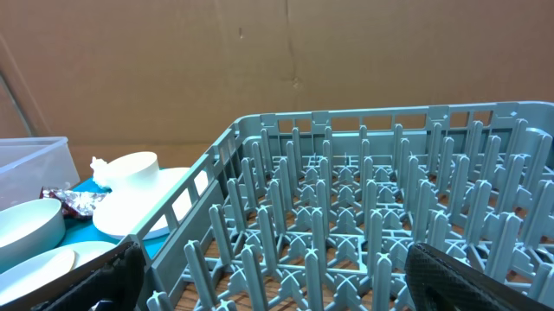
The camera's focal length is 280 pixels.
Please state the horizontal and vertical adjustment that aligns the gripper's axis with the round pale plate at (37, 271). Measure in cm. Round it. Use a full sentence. The sideways and vertical offset from the gripper's axis to the round pale plate at (37, 271) is 29cm to the left and 20cm down.
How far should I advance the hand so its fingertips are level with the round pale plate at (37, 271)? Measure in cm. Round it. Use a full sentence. The approach depth from the fingertips to the round pale plate at (37, 271) is about 18cm.
